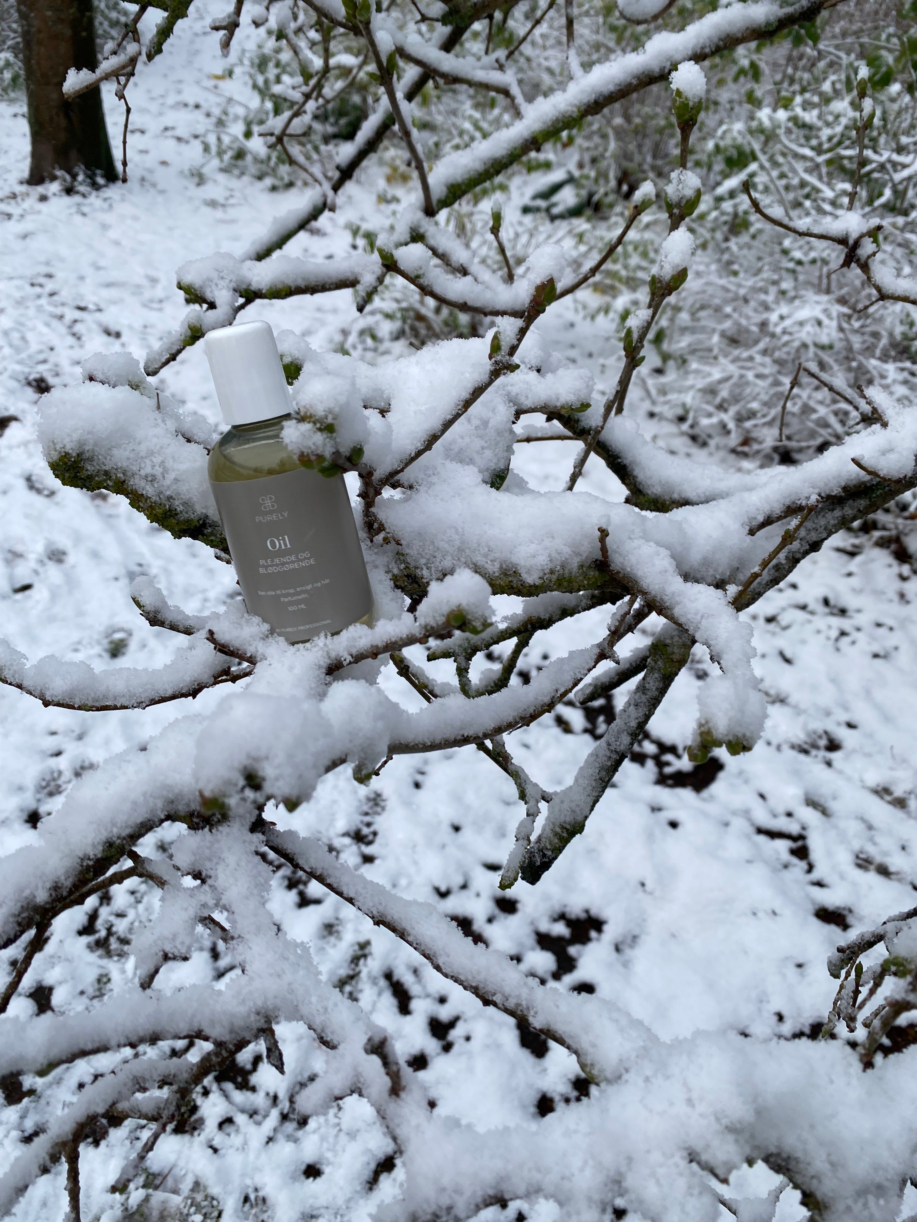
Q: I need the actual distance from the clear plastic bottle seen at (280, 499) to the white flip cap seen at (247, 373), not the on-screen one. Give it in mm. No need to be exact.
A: 55 mm
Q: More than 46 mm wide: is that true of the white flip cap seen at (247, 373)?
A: no
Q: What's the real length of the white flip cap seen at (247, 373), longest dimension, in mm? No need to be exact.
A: 39 mm
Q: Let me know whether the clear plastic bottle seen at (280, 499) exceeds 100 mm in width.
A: no
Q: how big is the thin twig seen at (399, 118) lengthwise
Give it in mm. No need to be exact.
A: 112 mm
